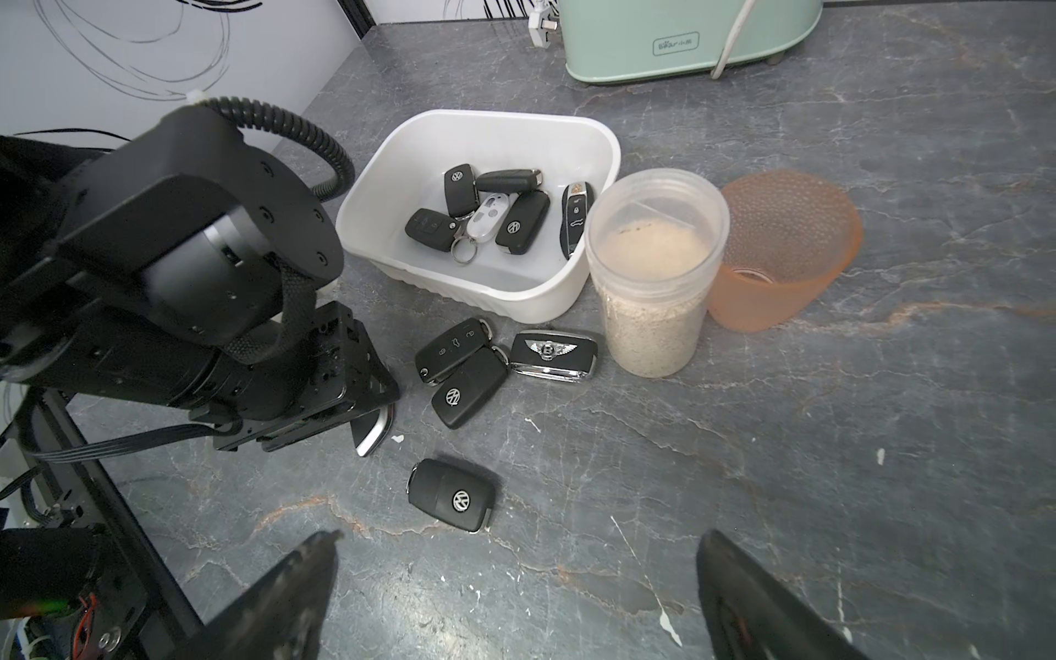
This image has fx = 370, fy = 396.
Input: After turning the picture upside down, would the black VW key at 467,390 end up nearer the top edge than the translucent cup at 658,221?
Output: yes
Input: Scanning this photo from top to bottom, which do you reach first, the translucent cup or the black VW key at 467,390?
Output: the translucent cup
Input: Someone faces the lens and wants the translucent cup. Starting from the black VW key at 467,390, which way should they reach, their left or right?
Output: left
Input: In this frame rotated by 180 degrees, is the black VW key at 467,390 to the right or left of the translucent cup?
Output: right
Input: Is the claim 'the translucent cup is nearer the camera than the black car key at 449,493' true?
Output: yes
